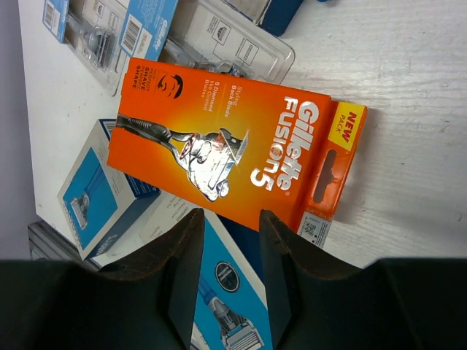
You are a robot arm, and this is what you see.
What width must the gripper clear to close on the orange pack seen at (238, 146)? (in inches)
That'd be about 3.9 in.

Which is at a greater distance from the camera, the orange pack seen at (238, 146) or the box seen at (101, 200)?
The box sits farther back.

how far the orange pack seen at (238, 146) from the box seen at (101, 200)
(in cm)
That's roughly 23.9 cm.

